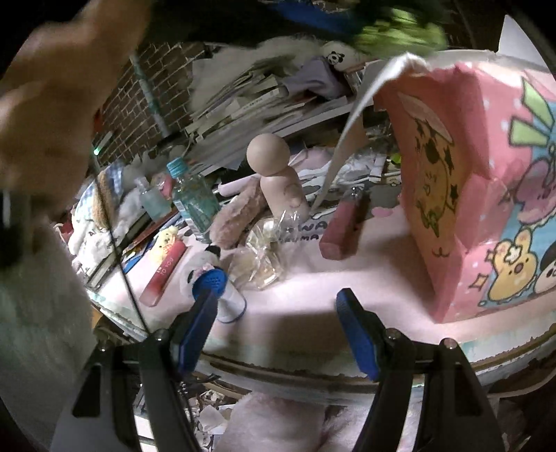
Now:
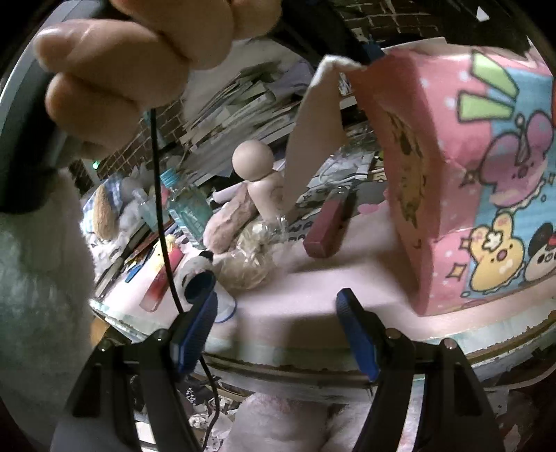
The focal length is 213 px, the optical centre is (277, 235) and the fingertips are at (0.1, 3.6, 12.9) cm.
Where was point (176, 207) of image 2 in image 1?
[182, 198]
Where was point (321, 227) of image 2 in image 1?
[337, 228]
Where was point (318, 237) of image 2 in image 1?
[333, 239]
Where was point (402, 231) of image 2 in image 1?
[419, 237]
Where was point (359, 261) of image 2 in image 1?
[374, 265]
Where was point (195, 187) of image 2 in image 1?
[202, 178]
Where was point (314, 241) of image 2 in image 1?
[330, 242]
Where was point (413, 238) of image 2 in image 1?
[433, 246]
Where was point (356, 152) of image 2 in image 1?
[368, 154]
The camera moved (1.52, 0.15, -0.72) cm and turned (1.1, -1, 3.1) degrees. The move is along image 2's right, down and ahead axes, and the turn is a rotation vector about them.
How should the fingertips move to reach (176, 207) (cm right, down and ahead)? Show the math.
Match in image 1: (182, 198)
Lens distortion: small
With the camera's turn undone = (182, 198) rotated by (-1.1, 1, -3.1) degrees = (185, 207)
Shift in x = 185 - 176 = 9 px, too small to triangulate
Estimated depth: about 24.2 cm
Right of the camera: about -12.7 cm
Down from the camera: about -3.5 cm
Offset = (right, down, depth) - fingertips = (-12.7, -3.5, 24.2) - (0.1, 3.6, 12.9) = (-12.8, -7.1, 11.3) cm
Between the fingers? no
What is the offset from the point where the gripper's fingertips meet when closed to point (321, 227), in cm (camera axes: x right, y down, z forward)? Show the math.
Match in image 1: (337, 228)
Lens distortion: small
With the camera's turn undone = (337, 228) rotated by (-1.1, 1, -3.1) degrees = (341, 229)
Shift in x = 341 - 321 = 20 px
Pixels from centre = 341 - 277 = 64 px
Depth = (focal length * move right - pixels from centre * move ahead) / shift = (213 * 1.52 - 64 * (-0.72)) / 20 = (323.76 - (-46.08)) / 20 = 369.84 / 20 = 18.5 cm
Right of the camera = (x - centre x) * depth / focal length = (321 - 277) * 18.5 / 213 = 3.8 cm
Down from the camera = (y - centre y) * depth / focal length = (227 - 235) * 18.5 / 213 = -0.7 cm
Offset = (right, down, depth) - fingertips = (3.8, -0.7, 18.5) - (0.1, 3.6, 12.9) = (3.7, -4.3, 5.6) cm
Between the fingers? no
